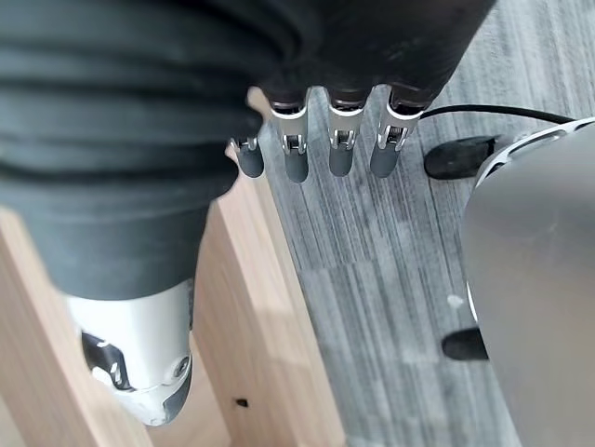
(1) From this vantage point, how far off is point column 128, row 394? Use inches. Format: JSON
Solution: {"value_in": 2.8}
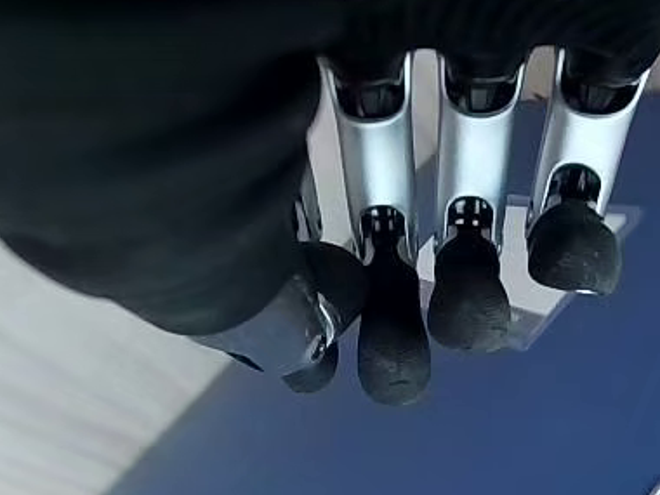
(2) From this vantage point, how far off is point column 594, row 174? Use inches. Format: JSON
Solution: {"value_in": 4.9}
